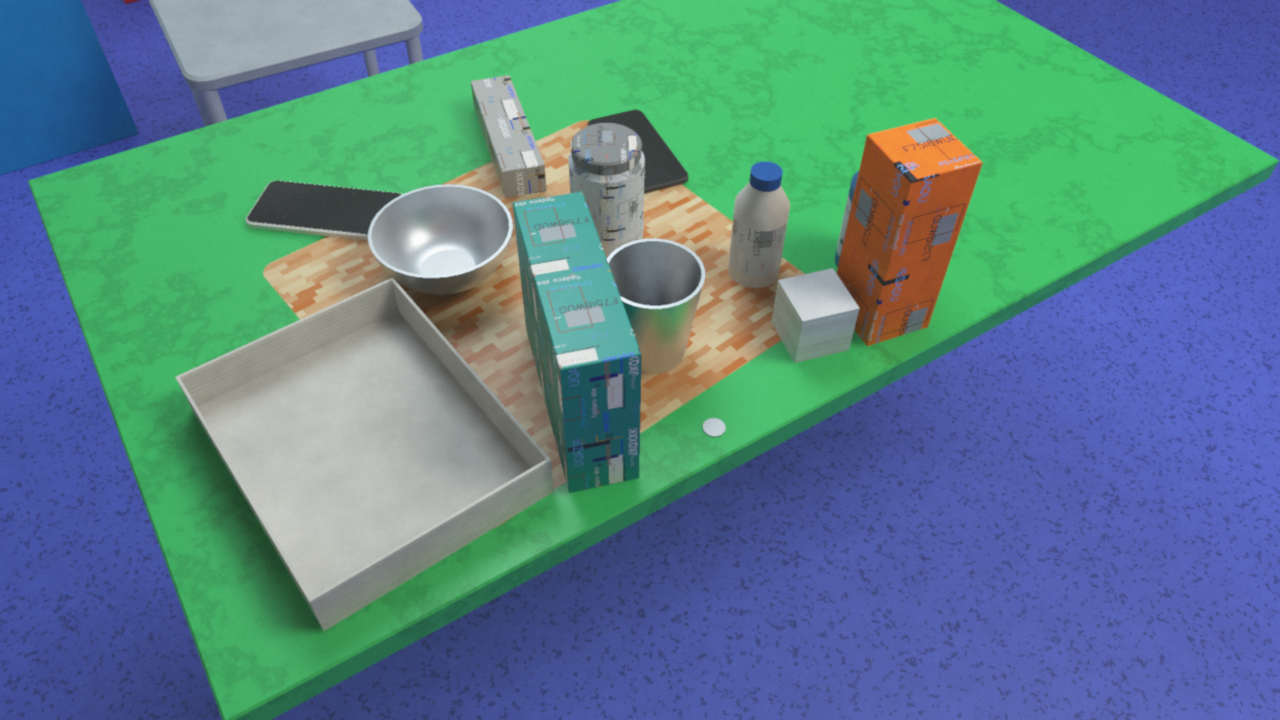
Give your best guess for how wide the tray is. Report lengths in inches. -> The tray measures 8.4 in across.
